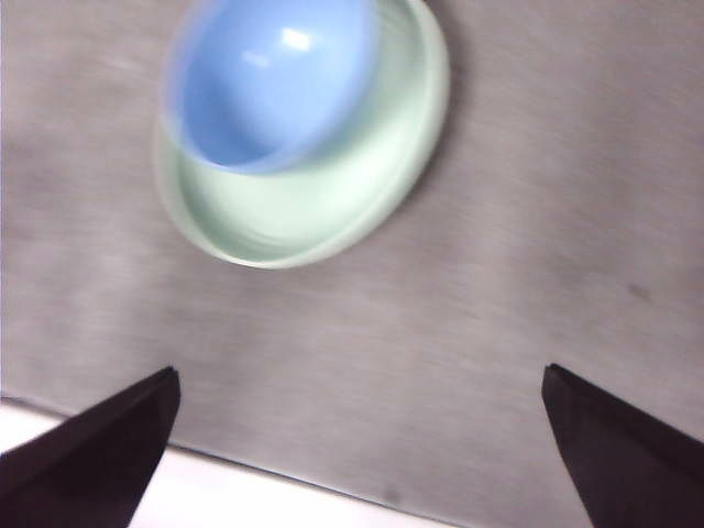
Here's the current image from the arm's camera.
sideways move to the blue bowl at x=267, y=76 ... 0.065 metres left
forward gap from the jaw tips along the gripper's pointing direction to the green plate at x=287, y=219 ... 0.203 metres
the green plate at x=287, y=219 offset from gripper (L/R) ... 0.048 metres left
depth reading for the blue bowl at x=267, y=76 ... 0.347 metres
